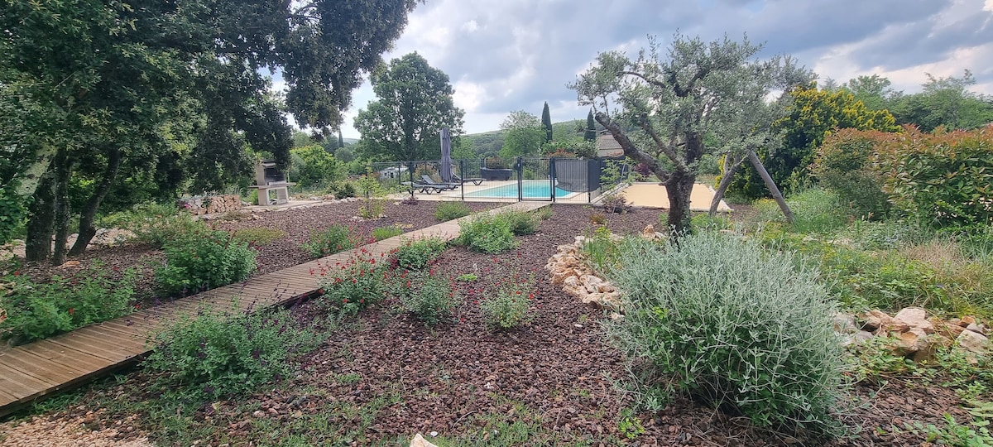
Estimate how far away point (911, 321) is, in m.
2.844
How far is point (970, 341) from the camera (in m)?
2.531
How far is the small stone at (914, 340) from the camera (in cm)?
256.2
